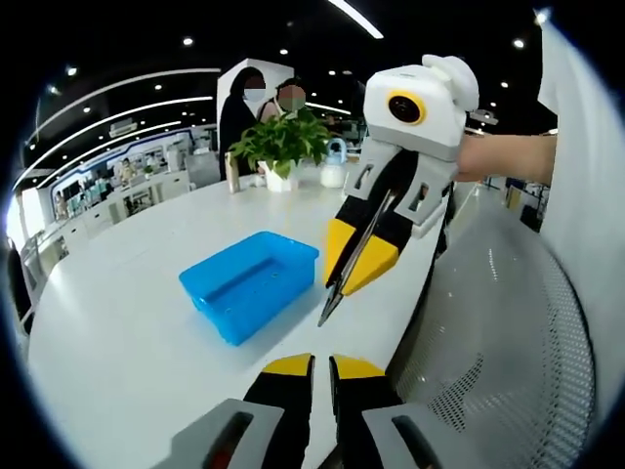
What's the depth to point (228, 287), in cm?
The depth is 28.8 centimeters.
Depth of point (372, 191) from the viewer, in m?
The depth is 0.158 meters.
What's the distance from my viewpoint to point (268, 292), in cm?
22.8 centimeters, roughly.
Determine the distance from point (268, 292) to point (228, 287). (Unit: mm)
101 millimeters
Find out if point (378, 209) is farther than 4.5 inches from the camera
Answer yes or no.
Yes.
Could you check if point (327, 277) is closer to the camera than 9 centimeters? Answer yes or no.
No.
